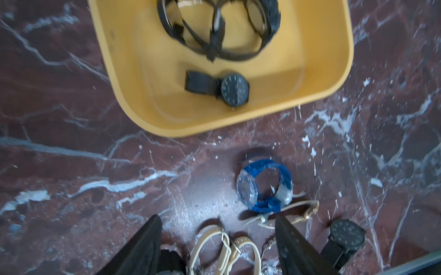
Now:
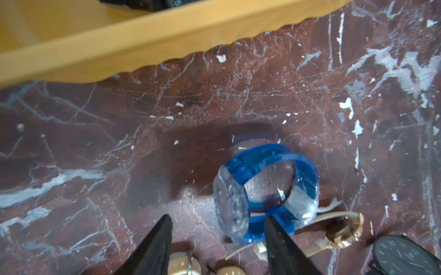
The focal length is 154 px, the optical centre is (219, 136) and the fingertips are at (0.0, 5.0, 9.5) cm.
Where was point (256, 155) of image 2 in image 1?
[259, 164]
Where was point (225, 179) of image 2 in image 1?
[245, 175]
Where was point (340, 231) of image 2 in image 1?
[307, 210]
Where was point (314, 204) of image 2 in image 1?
[290, 192]
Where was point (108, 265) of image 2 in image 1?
[171, 231]
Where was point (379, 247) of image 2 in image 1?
[334, 226]
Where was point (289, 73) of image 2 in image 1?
[275, 123]
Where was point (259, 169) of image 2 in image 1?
[261, 170]
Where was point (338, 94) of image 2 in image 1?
[300, 133]
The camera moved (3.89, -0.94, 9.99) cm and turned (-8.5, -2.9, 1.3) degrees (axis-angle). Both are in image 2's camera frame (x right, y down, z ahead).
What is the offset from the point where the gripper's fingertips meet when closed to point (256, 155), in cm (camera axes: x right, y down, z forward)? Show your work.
Match in image 1: (259, 164)
Lens distortion: small, but non-square pixels can throw off triangulation
Depth by eye ≈ 10.1 cm
Right of the camera = (x - centre x) * depth / focal length = (256 - 219) * 10.1 / 154 = 2.4 cm
Down from the camera = (y - centre y) * depth / focal length = (155 - 136) * 10.1 / 154 = 1.2 cm
Offset = (right, down, depth) - fingertips = (2.4, 1.2, 10.1) - (0.0, 5.0, 9.5) = (2.4, -3.8, 0.6) cm
Is that point where the fingertips would close? no
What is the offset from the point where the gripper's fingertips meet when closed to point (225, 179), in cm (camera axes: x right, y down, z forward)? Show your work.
Match in image 1: (245, 175)
Lens distortion: small
Without the rotation = (245, 175) rotated by (8.5, 2.9, -1.3) degrees = (253, 151)
Disparity in x = 253 - 225 = 28 px
Pixels from centre = 253 - 219 = 34 px
Depth = (focal length * move right - pixels from centre * move ahead) / disparity = (154 * 3.89 - 34 * 9.99) / 28 = (599.06 - 339.66) / 28 = 259.4 / 28 = 9.3 cm
Right of the camera ≈ 0.4 cm
Down from the camera ≈ 2.4 cm
Offset = (right, down, depth) - fingertips = (0.4, 2.4, 9.3) - (0.0, 5.0, 9.5) = (0.4, -2.6, -0.2) cm
Is that point where the fingertips would close? no
